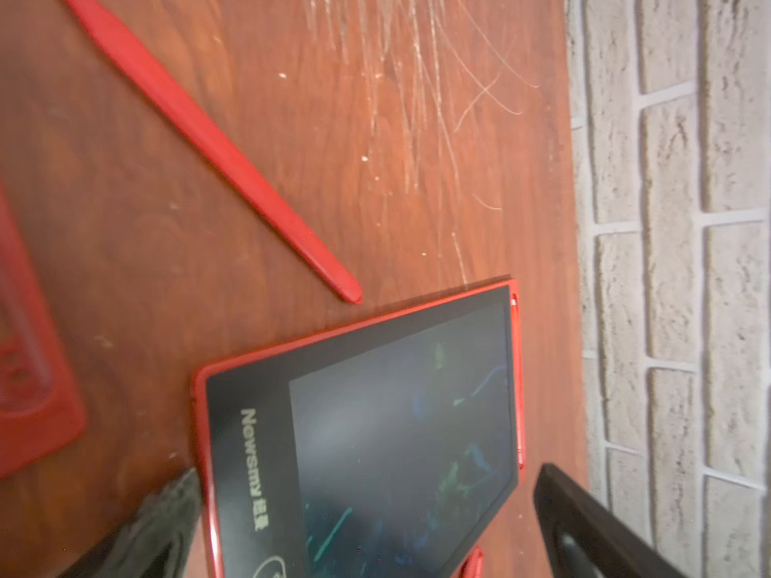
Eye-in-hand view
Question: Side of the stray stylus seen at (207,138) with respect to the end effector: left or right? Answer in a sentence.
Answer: With respect to the fingers, the stray stylus seen at (207,138) is located on the left.

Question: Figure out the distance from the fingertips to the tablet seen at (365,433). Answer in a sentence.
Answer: The straight-line distance between the gripper tips and the tablet seen at (365,433) is 4.2 cm.

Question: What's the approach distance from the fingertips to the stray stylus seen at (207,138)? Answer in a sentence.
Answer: The forward offset of the stray stylus seen at (207,138) from the gripper's fingertips along the gripper's pointing direction is 3.7 cm.

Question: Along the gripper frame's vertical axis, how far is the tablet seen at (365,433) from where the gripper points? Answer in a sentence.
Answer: For the arm to point straight at the tablet seen at (365,433), its up/down shift in gripper coordinates is 2.4 cm down.

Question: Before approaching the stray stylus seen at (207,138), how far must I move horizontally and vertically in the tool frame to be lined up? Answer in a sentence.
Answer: To line the gripper up with the stray stylus seen at (207,138) in its own frame, it should move 4.5 cm to the left and 7.9 cm up.

